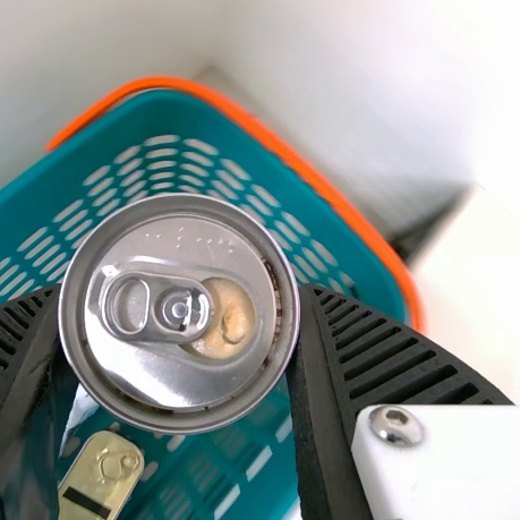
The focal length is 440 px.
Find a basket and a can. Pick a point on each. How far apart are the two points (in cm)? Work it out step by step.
Basket: at (162, 135), depth ≈ 35.8 cm
Can: at (180, 309), depth ≈ 10.5 cm
Offset in the image plane ≈ 11.7 cm
Depth offset = 35.8 - 10.5 = 25.3 cm
Straight-line distance = √(offset in the image plane² + depth offset²) = √(11.7² + 25.3²) = 27.9 cm
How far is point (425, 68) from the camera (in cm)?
36.0
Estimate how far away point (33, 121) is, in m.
0.377
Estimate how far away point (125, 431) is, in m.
0.426
